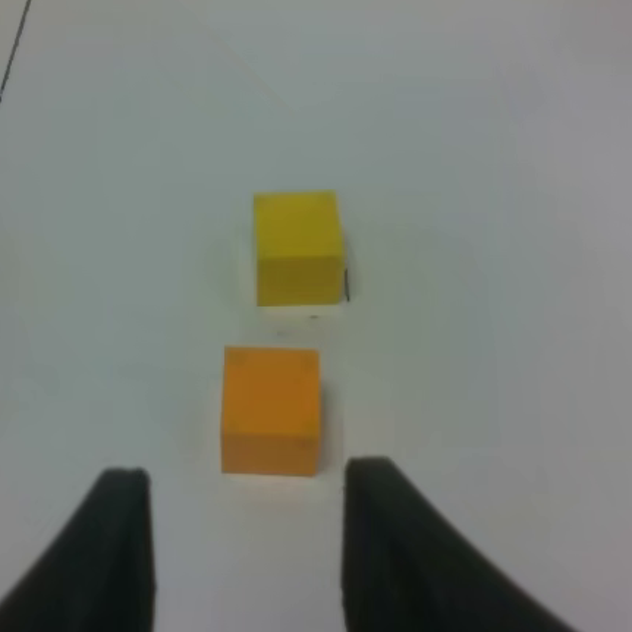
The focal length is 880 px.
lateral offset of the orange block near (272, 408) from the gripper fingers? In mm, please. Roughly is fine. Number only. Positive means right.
+24

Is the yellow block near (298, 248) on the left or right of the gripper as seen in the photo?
right

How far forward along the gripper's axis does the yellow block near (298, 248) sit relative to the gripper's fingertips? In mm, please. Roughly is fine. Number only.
286

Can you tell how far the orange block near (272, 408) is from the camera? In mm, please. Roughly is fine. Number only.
360

